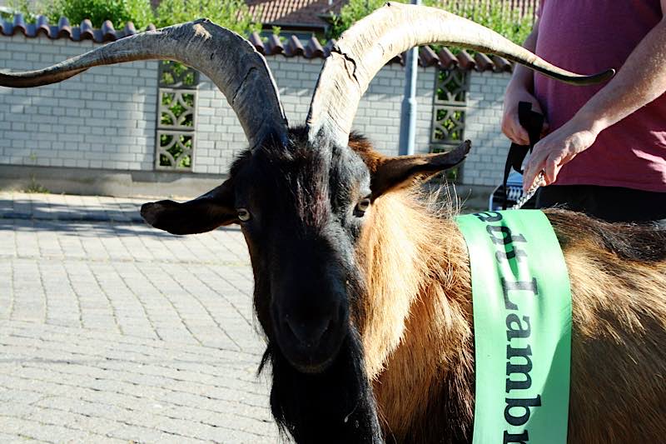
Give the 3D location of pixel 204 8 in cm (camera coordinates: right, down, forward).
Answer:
(-285, -471, 1978)

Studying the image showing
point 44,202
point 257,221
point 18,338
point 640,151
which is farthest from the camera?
point 44,202

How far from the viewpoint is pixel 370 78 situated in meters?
3.18

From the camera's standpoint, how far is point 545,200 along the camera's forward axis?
153 inches

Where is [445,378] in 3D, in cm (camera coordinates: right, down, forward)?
(37, 51, 293)

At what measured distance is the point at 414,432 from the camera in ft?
9.55

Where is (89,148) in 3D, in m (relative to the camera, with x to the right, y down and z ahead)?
(-4.41, -1.33, 16.20)

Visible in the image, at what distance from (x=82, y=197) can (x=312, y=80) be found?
4.72 m

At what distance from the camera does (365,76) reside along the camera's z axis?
3.06m

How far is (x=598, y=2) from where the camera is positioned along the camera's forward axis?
341 cm

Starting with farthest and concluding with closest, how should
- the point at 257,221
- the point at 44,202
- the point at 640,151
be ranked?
the point at 44,202
the point at 640,151
the point at 257,221

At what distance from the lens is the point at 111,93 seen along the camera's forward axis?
53.2 ft

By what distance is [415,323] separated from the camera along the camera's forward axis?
9.80 feet

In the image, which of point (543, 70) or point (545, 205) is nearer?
point (543, 70)

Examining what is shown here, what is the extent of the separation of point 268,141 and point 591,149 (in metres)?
1.37

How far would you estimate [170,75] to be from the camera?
54.0 ft

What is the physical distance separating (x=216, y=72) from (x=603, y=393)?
5.54 feet

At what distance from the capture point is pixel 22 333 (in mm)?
6898

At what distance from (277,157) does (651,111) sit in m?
1.54

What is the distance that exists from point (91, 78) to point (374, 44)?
1400cm

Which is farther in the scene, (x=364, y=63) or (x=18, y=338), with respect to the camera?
(x=18, y=338)

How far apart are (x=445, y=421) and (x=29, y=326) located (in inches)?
200

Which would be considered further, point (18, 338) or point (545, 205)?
point (18, 338)
